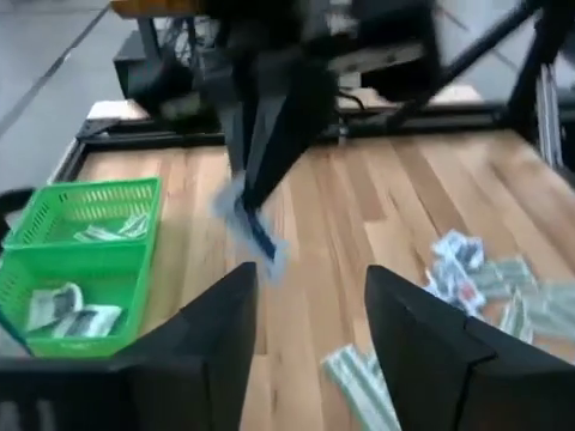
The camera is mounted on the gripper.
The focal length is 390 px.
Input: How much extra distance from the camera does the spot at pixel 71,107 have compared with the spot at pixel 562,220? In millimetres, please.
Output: The gap is 2239 millimeters.
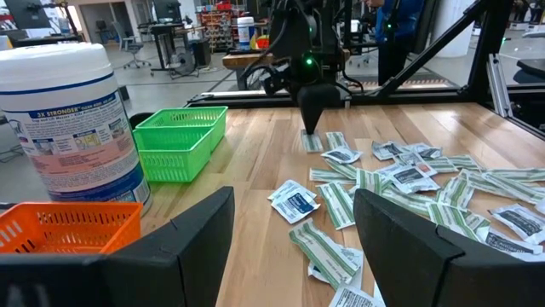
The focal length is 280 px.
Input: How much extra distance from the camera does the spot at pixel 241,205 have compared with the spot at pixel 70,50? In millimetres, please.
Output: The gap is 115 millimeters.
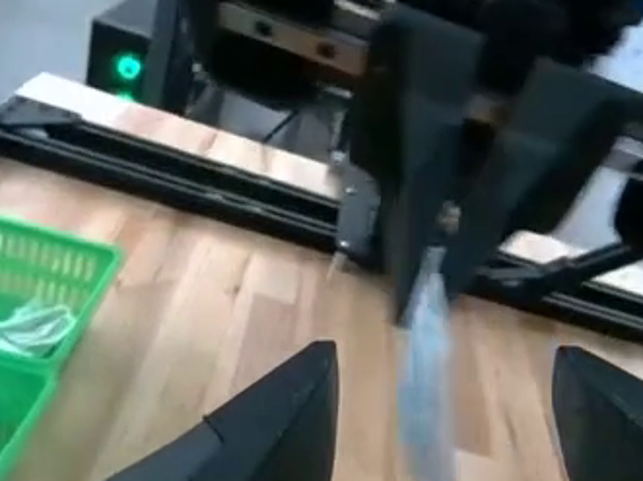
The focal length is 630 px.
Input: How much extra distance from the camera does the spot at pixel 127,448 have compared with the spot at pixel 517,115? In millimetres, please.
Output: The gap is 223 millimeters.
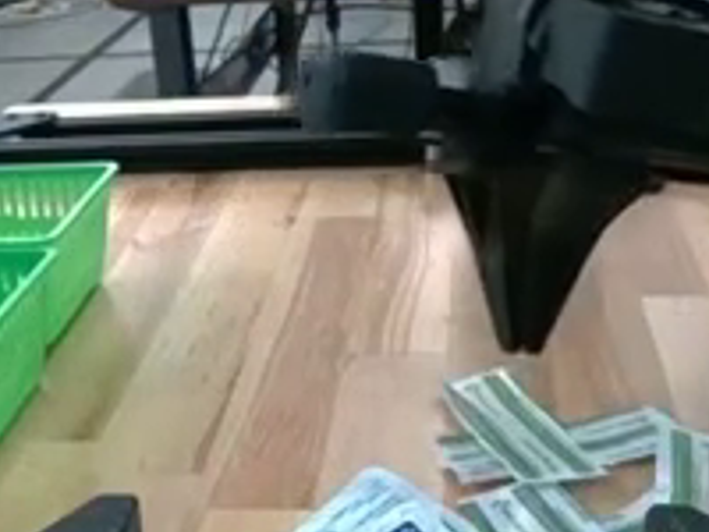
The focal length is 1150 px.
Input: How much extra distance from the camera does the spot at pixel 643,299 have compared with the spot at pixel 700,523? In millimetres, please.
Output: The gap is 455 millimeters.
